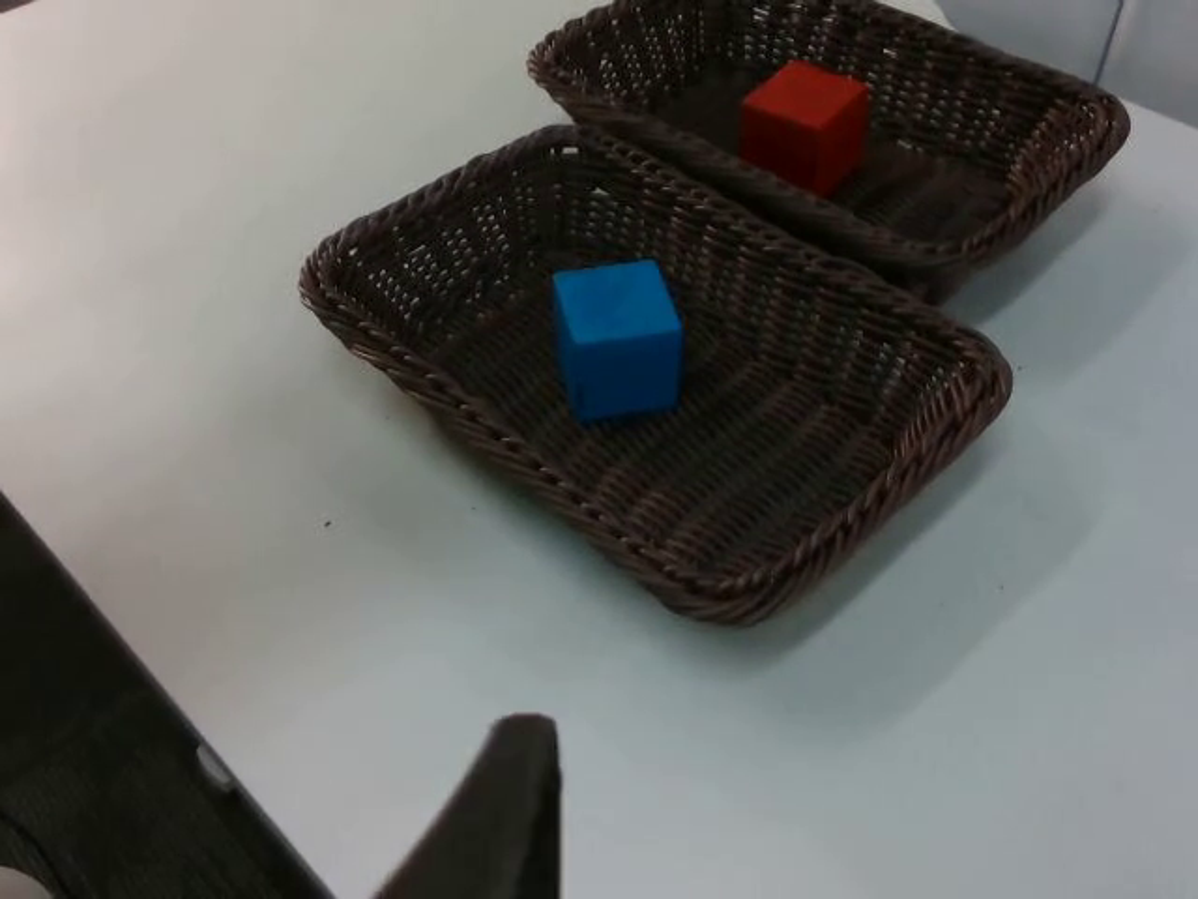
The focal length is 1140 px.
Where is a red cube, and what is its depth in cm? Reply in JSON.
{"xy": [805, 122], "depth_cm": 59.6}
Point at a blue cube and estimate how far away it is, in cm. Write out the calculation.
Pixel: (618, 323)
Edge pixels: (608, 267), (630, 413)
Size in the image = sqrt((630 - 608)^2 + (413 - 267)^2) = 148 px
True size ≈ 6.8 cm
Distance from the camera = focal length * true size / size in the image = 1140 * 6.8 / 148 = 52.4 cm
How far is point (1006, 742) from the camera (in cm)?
43.4
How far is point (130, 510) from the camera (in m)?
0.519
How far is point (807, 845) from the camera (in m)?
0.409
